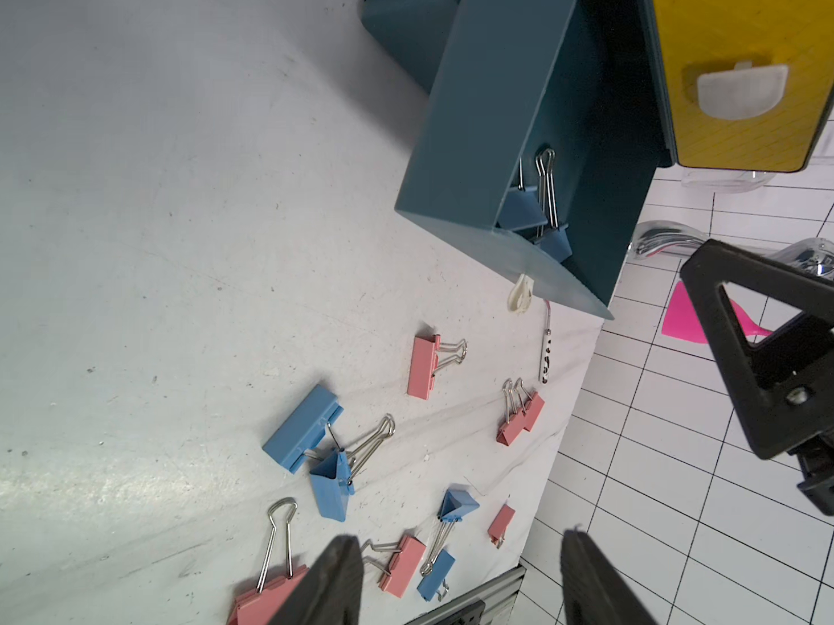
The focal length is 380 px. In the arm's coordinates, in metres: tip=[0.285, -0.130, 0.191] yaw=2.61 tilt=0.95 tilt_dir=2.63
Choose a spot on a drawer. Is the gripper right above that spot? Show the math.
Drawer: at (543, 77)
Going straight down, the gripper lands at: (161, 347)
Gap right in the picture ≈ 0.106 m
Gap up in the picture ≈ 0.104 m
Picture right, in the arm's axes = (cos(yaw), sin(yaw)) = (cos(2.61), sin(2.61)) = (-0.862, 0.507)
Picture up, in the arm's axes = (-sin(yaw), cos(yaw)) = (-0.507, -0.862)
Move = gap right * picture right + gap up * picture up = 0.106 * (-0.862, 0.507) + 0.104 * (-0.507, -0.862) = (-0.144, -0.036) m
Target = tip + move = (0.285, -0.130) + (-0.144, -0.036) = (0.141, -0.166) m
Distance to move = sqrt((-0.144)^2 + (-0.036)^2) = 0.148 m
Lined up (within 0.02 m)? 0.148 >= 0.02, so no
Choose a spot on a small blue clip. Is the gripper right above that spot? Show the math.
Small blue clip: at (429, 584)
Going straight down, the gripper lands at: (161, 347)
Gap right in the picture ≈ 0.169 m
Gap up in the picture ≈ -0.370 m
Picture right, in the arm's axes = (cos(yaw), sin(yaw)) = (cos(2.61), sin(2.61)) = (-0.862, 0.507)
Picture up, in the arm's axes = (-sin(yaw), cos(yaw)) = (-0.507, -0.862)
Move = gap right * picture right + gap up * picture up = 0.169 * (-0.862, 0.507) + (-0.370) * (-0.507, -0.862) = (0.042, 0.405) m
Target = tip + move = (0.285, -0.130) + (0.042, 0.405) = (0.327, 0.275) m
Distance to move = sqrt(0.042^2 + 0.405^2) = 0.407 m
Lined up (within 0.02 m)? 0.407 >= 0.02, so no
